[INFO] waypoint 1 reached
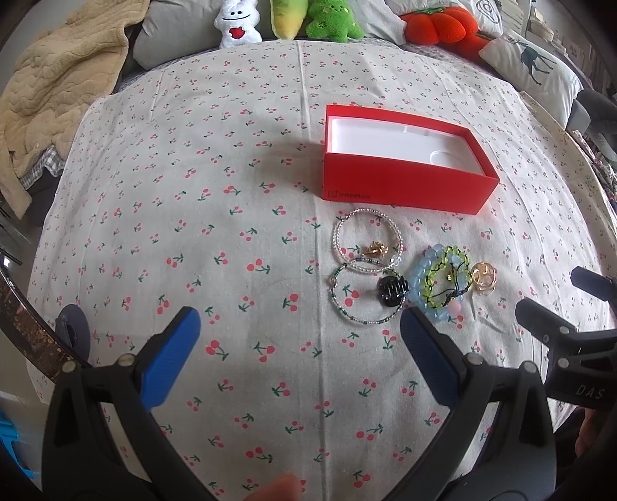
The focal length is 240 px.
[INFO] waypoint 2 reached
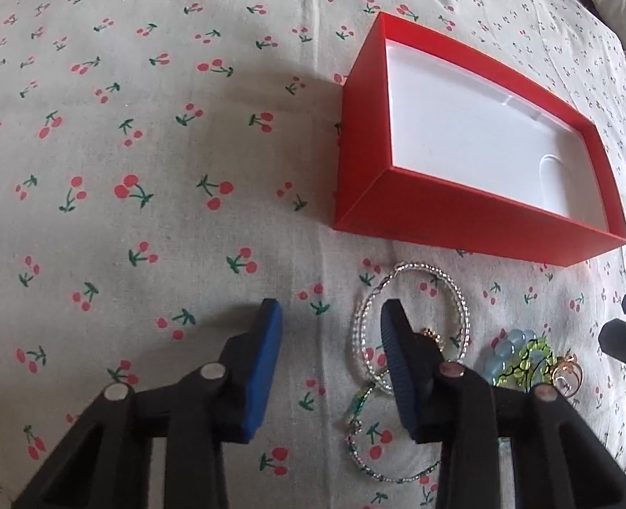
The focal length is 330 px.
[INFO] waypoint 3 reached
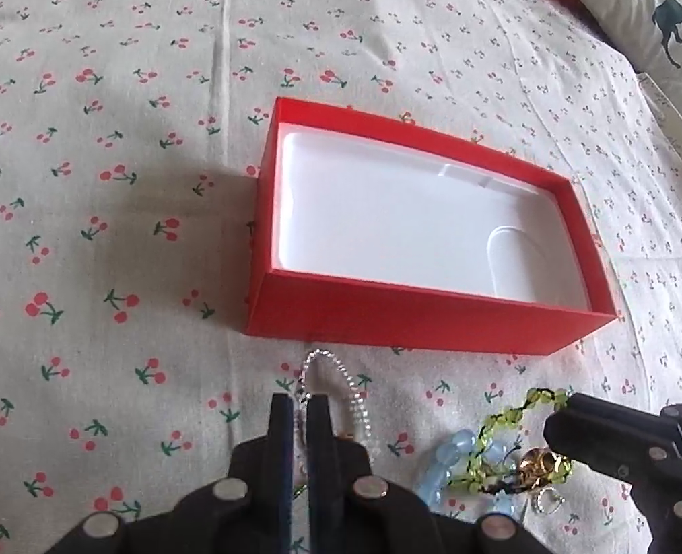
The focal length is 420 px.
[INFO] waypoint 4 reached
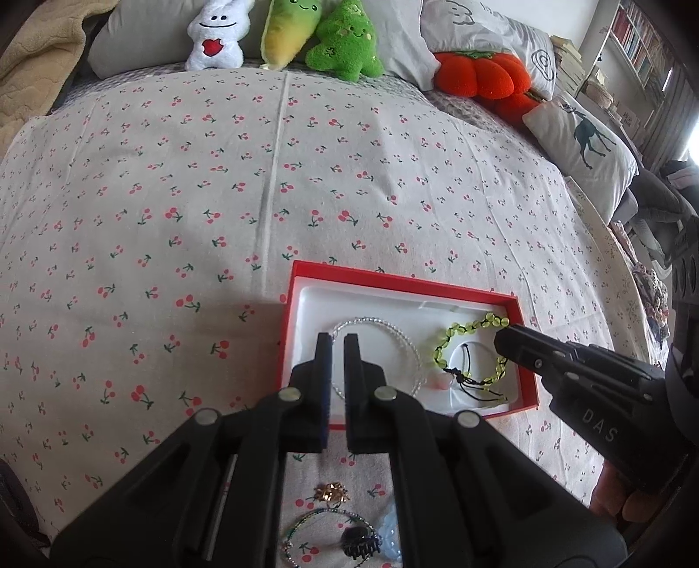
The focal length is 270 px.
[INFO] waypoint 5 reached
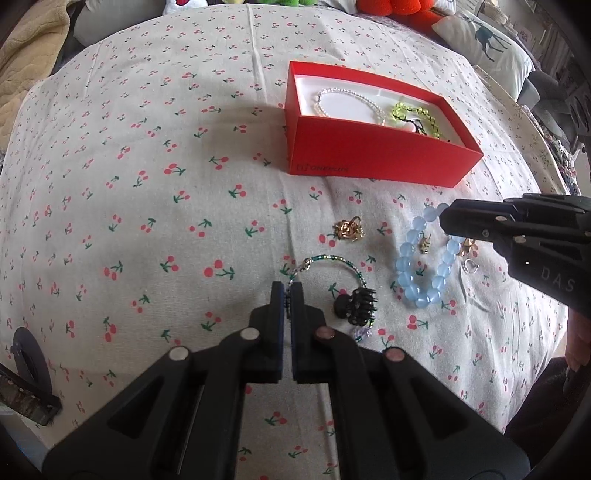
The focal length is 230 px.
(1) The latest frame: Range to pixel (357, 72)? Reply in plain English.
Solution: In camera coordinates, pixel (357, 72) has a depth of 16.7 centimeters.
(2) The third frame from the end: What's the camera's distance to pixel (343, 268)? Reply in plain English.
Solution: The camera's distance to pixel (343, 268) comes out to 16.4 centimeters.
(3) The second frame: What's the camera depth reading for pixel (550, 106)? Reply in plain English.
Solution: The range from the camera to pixel (550, 106) is 15.1 centimeters.
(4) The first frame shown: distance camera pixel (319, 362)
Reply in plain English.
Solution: The photo places pixel (319, 362) at a depth of 14.7 centimeters.
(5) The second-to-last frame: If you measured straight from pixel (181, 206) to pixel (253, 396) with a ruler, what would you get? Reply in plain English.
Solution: The vector from pixel (181, 206) to pixel (253, 396) has a length of 16.9 centimeters.
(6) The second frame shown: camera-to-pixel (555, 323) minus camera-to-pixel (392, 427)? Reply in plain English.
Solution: How much farther pixel (555, 323) is than pixel (392, 427) from the camera: 3.8 centimeters.
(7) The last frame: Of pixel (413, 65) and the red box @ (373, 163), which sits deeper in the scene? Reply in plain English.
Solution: Comparing the red box @ (373, 163) and pixel (413, 65), the more distant object is pixel (413, 65).
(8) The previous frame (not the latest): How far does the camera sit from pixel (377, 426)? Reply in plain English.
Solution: In camera coordinates, pixel (377, 426) has a depth of 6.8 centimeters.
